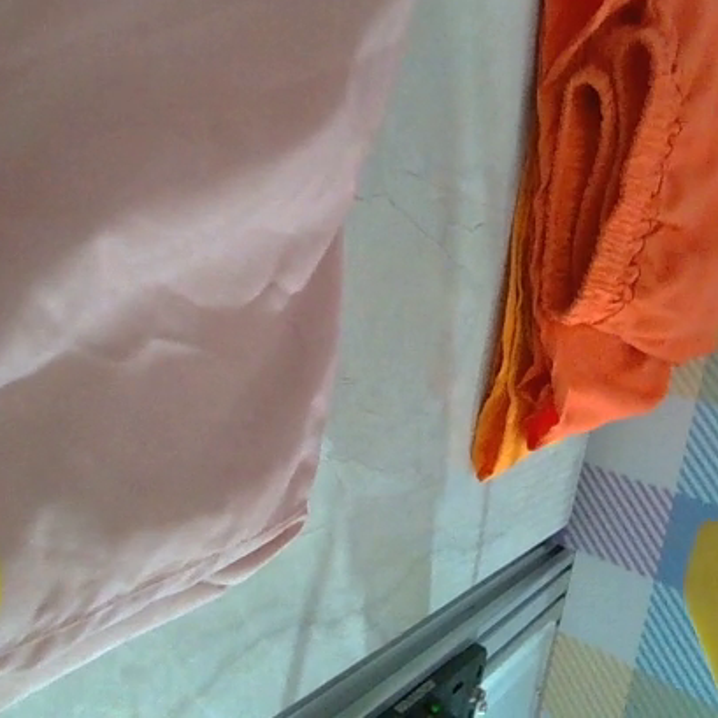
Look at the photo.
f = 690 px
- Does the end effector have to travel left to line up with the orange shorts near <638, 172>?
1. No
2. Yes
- 1. No
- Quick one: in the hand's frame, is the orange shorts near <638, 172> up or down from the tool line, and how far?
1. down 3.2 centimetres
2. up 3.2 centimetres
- 1. down 3.2 centimetres
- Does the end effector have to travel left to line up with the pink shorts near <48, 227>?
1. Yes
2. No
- 1. Yes
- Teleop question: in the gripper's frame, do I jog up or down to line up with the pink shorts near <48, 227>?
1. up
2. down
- 1. up
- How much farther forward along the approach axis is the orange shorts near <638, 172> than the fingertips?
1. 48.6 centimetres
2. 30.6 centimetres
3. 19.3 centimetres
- 2. 30.6 centimetres
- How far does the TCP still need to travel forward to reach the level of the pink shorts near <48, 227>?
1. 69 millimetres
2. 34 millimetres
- 1. 69 millimetres
